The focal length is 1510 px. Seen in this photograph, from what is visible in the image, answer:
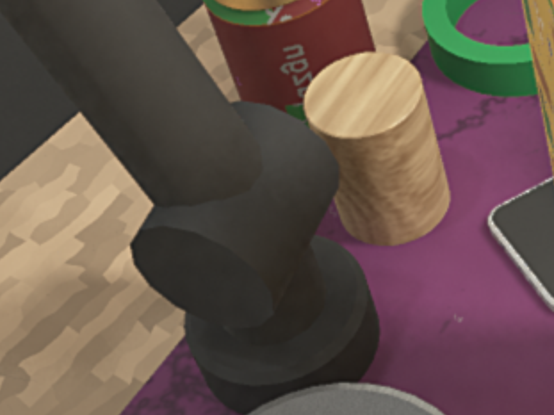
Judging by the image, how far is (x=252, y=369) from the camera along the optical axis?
0.65 m

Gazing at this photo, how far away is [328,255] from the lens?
68.4 cm

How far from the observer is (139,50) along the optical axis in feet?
1.83

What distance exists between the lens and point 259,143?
2.016ft

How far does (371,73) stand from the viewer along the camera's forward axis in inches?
27.32

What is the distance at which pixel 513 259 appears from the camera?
69.4cm
